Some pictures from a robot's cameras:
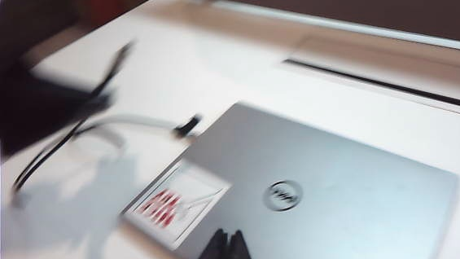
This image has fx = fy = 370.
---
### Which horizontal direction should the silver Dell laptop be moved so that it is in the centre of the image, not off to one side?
Left.

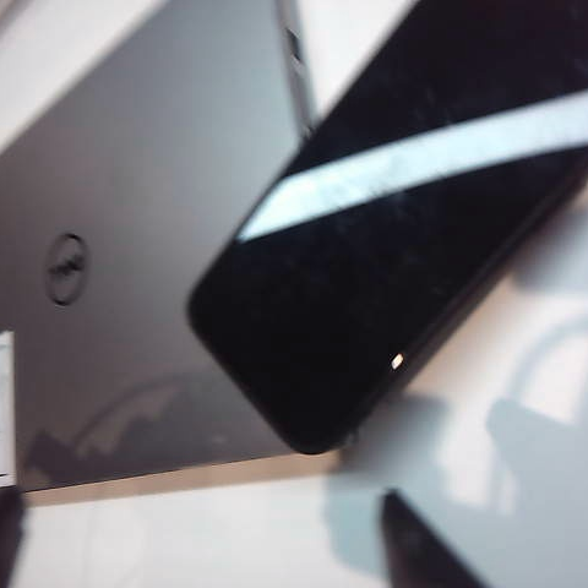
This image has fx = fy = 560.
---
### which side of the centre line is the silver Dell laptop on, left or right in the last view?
Left.

